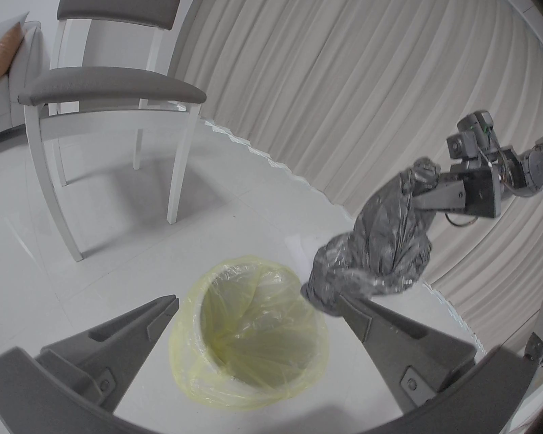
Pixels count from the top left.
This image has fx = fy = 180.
(1) So how far away from us is the spot at pixel (283, 325) in this picture, in mm?
Solution: approx. 333 mm
(2) Roughly how far is the spot at pixel (343, 241) from the spot at pixel (283, 325) in the actual scene, in mm?
Solution: approx. 264 mm
(3) At what distance from the camera does the spot at pixel (280, 64) appear, in mm?
Solution: approx. 1119 mm
(4) What's the depth to the spot at pixel (357, 278), in mm?
Solution: approx. 143 mm
(5) Give the 3D distance separating the spot at pixel (280, 64) and the spot at pixel (280, 250). Use mm.
Solution: approx. 1414 mm
(6) What's the depth to the spot at pixel (296, 179), in mm?
Solution: approx. 1421 mm
(7) From the camera, how far is the spot at pixel (280, 250), in mm?
Solution: approx. 752 mm
(8) Guess how far the spot at pixel (321, 281) is from the lens. Use mm.
Solution: approx. 169 mm
